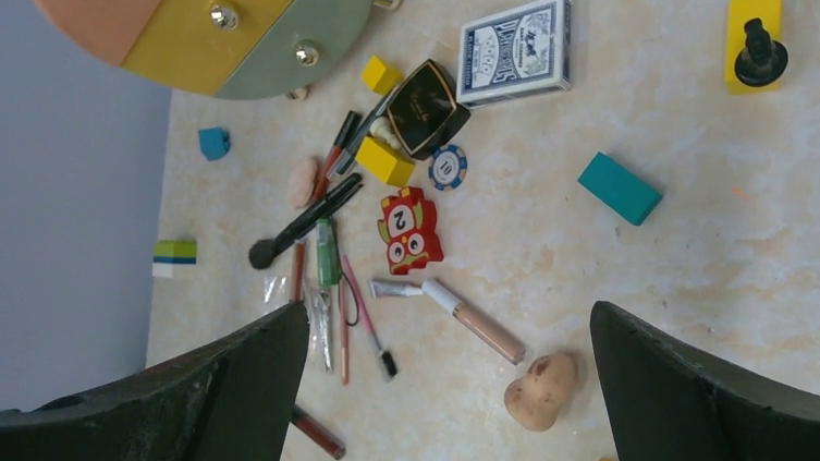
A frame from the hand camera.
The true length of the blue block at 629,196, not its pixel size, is 50 mm.
